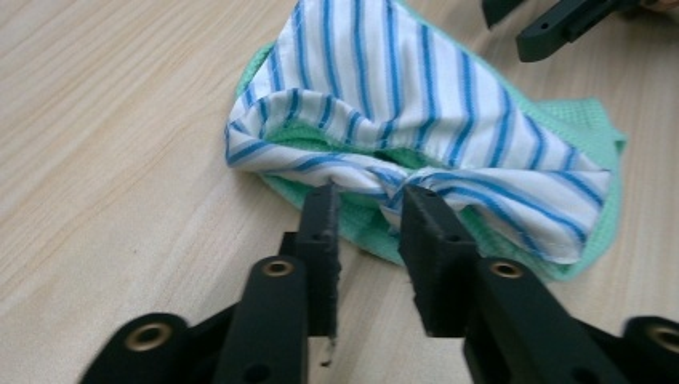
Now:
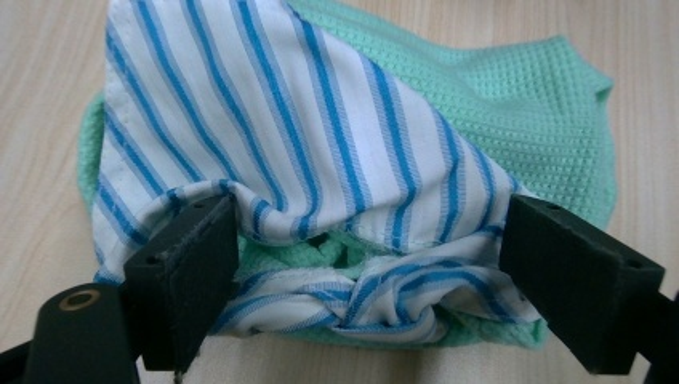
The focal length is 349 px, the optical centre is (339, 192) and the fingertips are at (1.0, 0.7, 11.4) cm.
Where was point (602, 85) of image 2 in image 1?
[621, 138]
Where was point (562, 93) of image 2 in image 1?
[593, 132]
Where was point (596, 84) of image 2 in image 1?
[616, 135]
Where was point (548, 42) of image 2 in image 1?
[584, 99]
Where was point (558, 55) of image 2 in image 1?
[591, 109]
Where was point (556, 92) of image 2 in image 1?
[589, 130]
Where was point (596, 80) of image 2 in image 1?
[617, 134]
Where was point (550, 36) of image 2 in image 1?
[586, 96]
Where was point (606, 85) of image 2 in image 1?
[623, 139]
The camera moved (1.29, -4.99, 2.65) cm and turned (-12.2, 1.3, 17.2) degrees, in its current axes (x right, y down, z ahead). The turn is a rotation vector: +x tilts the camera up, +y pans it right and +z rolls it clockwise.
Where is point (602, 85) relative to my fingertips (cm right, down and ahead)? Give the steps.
Same point in image 1: (621, 138)
Lens distortion: small
With the camera's turn undone = (621, 138) rotated by (12.2, -1.3, -17.2) degrees = (590, -27)
Parallax in y = -27 - 85 = -112 px
Pixels from centre = -27 - 192 = -219 px
Depth = (focal length * move down - pixels from centre * move ahead) / parallax = (349 * (-4.99) - (-219) * 2.65) / (-112) = (-1741.51 - (-580.35)) / (-112) = -1161.16 / (-112) = 10.4 cm
Right of the camera = (x - centre x) * depth / focal length = (602 - 339) * 10.4 / 349 = 7.8 cm
Down from the camera = (y - centre y) * depth / focal length = (85 - 192) * 10.4 / 349 = -3.2 cm
Offset = (right, down, depth) - fingertips = (7.8, -3.2, 10.4) - (1.0, 0.7, 11.4) = (6.8, -3.9, -1.0) cm
Is that point where the fingertips would close? no
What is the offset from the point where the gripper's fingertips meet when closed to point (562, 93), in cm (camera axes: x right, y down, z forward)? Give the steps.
Same point in image 1: (593, 132)
Lens distortion: small
With the camera's turn undone = (593, 132) rotated by (12.2, -1.3, -17.2) degrees = (560, -25)
Parallax in y = -25 - 93 = -118 px
Pixels from centre = -25 - 192 = -217 px
Depth = (focal length * move down - pixels from centre * move ahead) / parallax = (349 * (-4.99) - (-217) * 2.65) / (-118) = (-1741.51 - (-575.05)) / (-118) = -1166.46 / (-118) = 9.9 cm
Right of the camera = (x - centre x) * depth / focal length = (562 - 339) * 9.9 / 349 = 6.3 cm
Down from the camera = (y - centre y) * depth / focal length = (93 - 192) * 9.9 / 349 = -2.8 cm
Offset = (right, down, depth) - fingertips = (6.3, -2.8, 9.9) - (1.0, 0.7, 11.4) = (5.3, -3.5, -1.5) cm
Is that point where the fingertips would close? no
